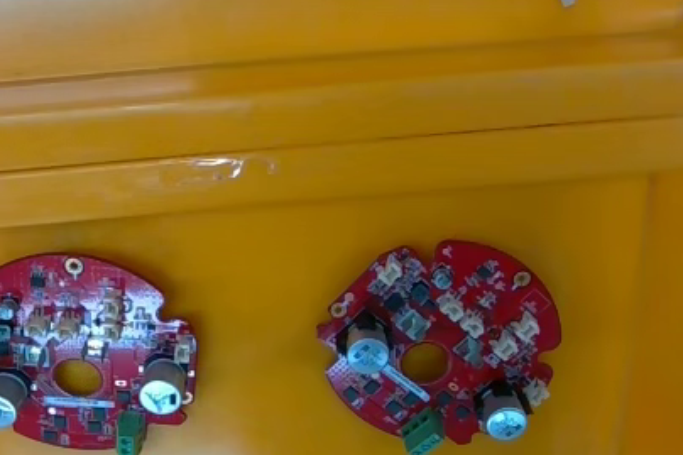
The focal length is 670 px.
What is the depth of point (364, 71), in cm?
19.5
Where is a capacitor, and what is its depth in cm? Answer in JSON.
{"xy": [2, 398], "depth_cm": 24.4}
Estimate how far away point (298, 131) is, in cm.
17.6
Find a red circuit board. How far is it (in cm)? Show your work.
Pixel: (484, 301)
Edge pixels: (339, 395), (542, 284)
Span in pixels = √((542 - 339)² + (395 - 284)²) = 231 px
Real span ≈ 9.0 cm
Distance from the camera = focal length · real span / span in pixels = 670 · 9.0 / 231 = 26.1 cm
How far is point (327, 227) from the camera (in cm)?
25.0
